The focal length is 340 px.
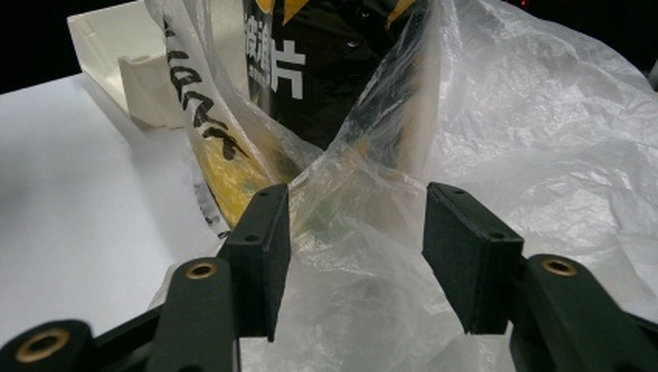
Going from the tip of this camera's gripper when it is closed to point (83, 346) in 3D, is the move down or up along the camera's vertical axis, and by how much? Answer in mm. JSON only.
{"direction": "down", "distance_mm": 19}

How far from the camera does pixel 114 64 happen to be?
0.48 metres

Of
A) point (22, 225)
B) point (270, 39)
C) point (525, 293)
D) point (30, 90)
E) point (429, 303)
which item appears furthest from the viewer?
point (30, 90)

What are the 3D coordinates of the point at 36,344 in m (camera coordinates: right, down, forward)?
(-0.046, 0.025, 0.053)

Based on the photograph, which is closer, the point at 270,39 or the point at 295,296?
the point at 270,39

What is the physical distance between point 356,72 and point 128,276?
0.636 ft

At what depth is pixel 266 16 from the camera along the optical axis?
0.428 ft

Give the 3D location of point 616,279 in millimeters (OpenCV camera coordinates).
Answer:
(159, 52, 184)

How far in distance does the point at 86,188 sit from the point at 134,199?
2.16 inches

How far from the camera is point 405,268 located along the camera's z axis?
7.19 inches

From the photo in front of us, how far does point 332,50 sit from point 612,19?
2.02 meters

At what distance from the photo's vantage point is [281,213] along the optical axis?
8.9 cm

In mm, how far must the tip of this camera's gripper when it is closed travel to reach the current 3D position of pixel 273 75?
64

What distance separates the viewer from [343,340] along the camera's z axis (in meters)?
0.17

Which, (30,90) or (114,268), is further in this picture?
(30,90)

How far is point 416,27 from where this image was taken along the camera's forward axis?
0.392 ft

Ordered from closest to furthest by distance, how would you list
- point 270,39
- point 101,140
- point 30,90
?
1. point 270,39
2. point 101,140
3. point 30,90

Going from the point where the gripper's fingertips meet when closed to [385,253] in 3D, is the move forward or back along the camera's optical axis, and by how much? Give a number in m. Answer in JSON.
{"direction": "forward", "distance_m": 0.070}

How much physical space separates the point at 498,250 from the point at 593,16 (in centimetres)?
200.7

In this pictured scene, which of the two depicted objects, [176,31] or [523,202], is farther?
[523,202]

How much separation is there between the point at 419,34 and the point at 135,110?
1.020 ft

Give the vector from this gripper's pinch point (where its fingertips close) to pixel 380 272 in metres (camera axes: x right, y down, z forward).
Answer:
(0.019, 0.040, 0.069)

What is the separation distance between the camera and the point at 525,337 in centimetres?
6.6

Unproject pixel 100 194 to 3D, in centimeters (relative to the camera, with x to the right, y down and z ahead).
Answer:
(-19.2, 0.7, 28.1)

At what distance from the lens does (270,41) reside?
0.12m

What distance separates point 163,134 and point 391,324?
29.6cm

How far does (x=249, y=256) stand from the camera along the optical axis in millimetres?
71
